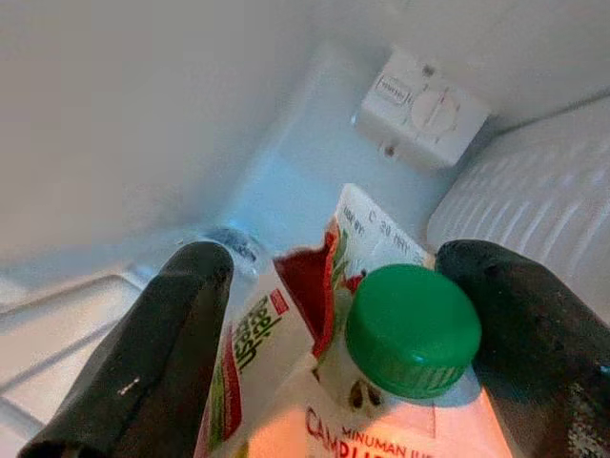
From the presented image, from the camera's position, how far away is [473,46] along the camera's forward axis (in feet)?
0.698

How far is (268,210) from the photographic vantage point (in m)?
0.306

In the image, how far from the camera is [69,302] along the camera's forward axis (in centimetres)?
15.4

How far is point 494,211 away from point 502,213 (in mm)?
10

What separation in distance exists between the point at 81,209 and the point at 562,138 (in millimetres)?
217

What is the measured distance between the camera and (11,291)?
0.449ft

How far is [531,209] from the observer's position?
0.541 feet

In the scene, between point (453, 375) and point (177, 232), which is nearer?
point (453, 375)

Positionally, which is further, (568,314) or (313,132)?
(313,132)

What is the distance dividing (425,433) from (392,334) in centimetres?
2.2

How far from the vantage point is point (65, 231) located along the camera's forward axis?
0.149 meters

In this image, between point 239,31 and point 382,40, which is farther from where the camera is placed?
point 382,40

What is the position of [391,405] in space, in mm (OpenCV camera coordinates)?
(17, 35, 74)

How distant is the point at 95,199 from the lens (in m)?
0.156

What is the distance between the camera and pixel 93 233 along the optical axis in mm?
167

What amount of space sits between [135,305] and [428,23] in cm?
22.2

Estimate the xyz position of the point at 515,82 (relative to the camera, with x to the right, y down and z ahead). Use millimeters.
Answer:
(121, -81, 219)

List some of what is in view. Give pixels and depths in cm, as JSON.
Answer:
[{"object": "round green screw cap", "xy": [412, 328], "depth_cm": 7.1}, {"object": "white thermostat dial box", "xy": [419, 111], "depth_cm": 26.2}]
